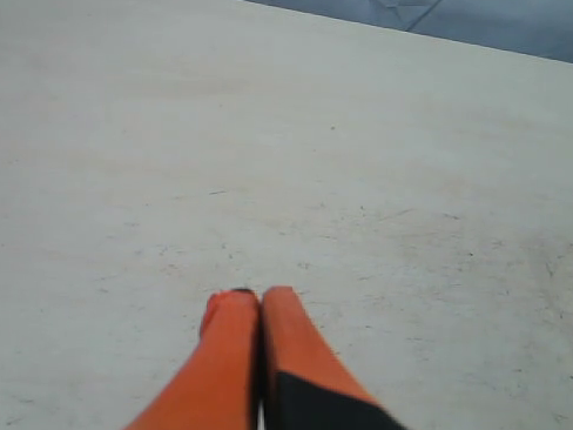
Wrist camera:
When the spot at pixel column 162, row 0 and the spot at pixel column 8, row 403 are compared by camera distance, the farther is the spot at pixel column 162, row 0.
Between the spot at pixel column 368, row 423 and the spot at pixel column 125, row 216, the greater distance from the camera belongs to the spot at pixel column 125, row 216.
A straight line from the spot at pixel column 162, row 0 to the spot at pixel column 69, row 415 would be 18 in long.
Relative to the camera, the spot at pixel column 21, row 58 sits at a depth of 18 in.
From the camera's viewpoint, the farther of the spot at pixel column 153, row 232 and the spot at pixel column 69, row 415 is the spot at pixel column 153, row 232.
